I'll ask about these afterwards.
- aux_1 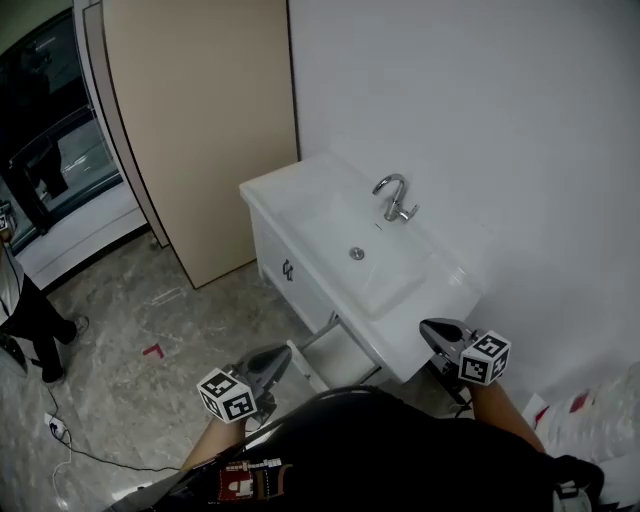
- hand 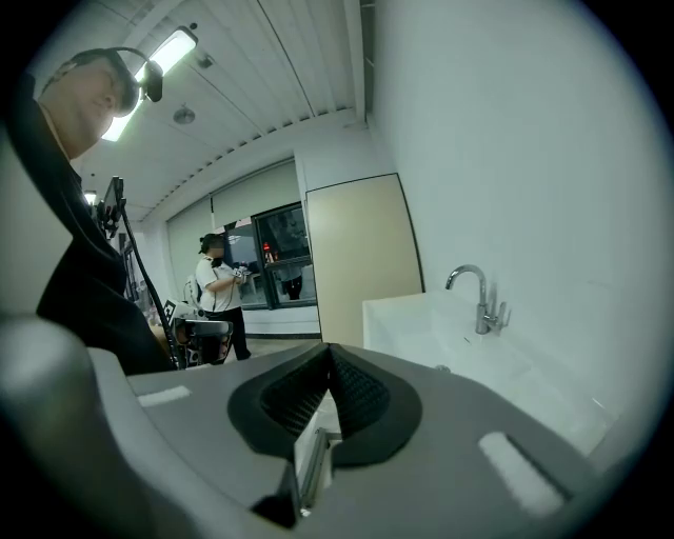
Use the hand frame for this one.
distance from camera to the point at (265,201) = 2.24 m
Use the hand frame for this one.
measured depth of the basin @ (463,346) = 0.45 m
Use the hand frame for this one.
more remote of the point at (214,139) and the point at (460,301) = the point at (214,139)
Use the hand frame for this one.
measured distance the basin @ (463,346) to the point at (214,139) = 3.07 m
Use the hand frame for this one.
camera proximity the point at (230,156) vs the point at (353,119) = the point at (353,119)
